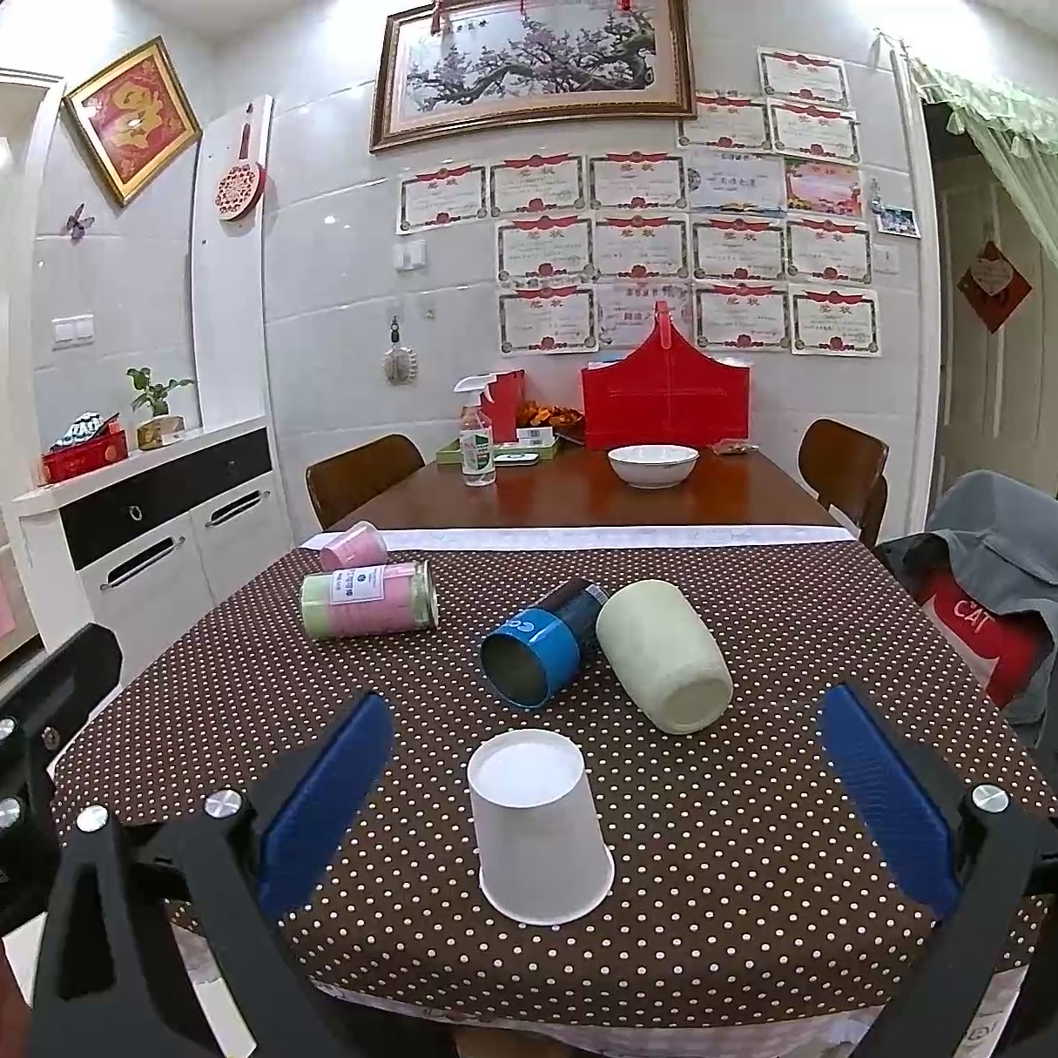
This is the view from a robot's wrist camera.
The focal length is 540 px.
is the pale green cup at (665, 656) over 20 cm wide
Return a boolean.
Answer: False
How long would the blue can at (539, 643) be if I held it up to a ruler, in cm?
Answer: 11.9 cm
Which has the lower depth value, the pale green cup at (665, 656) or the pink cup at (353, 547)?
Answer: The pale green cup
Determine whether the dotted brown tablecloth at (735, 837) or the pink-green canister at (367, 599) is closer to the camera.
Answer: The dotted brown tablecloth
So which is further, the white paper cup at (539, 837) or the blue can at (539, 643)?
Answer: The blue can
